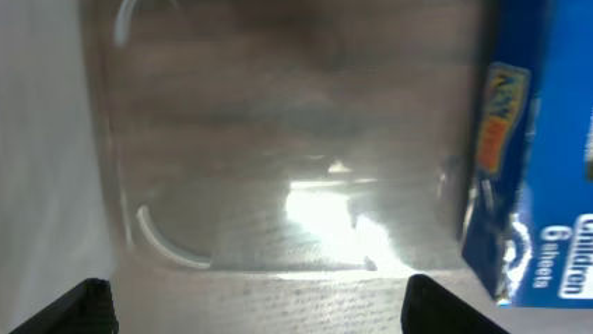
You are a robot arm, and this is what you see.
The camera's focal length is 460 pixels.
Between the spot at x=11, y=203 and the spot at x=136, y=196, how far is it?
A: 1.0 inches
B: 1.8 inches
B
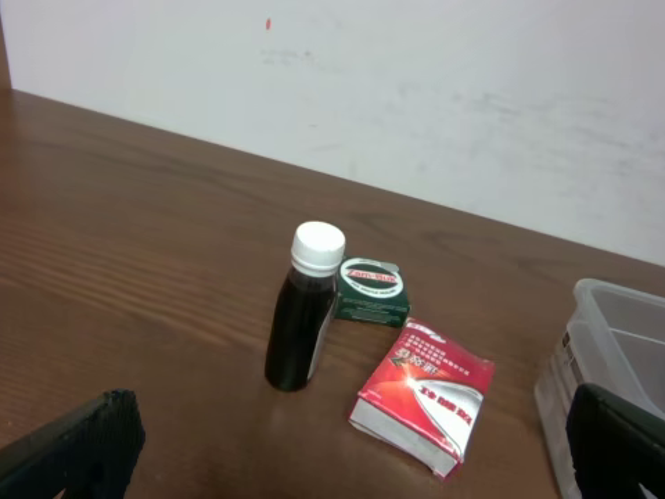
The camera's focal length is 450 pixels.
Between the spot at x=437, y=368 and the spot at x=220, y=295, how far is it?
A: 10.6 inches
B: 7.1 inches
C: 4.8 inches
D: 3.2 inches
B
